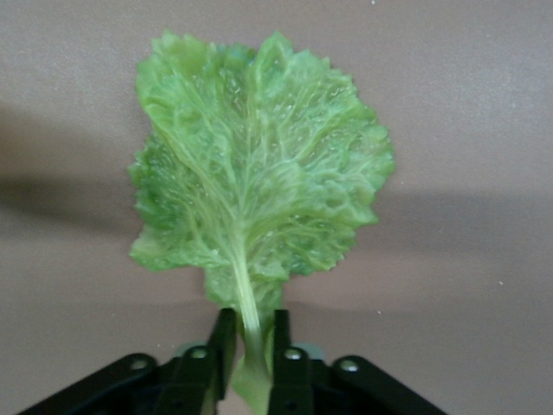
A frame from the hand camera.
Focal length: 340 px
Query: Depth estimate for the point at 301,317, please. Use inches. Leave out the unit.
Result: 6.7
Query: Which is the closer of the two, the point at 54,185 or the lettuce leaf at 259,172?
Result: lettuce leaf at 259,172
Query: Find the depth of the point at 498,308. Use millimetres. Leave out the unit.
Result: 168
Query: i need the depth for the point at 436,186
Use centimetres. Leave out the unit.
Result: 15.8
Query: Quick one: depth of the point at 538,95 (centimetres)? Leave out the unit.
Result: 15.0
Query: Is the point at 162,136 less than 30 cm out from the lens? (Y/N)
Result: Y.
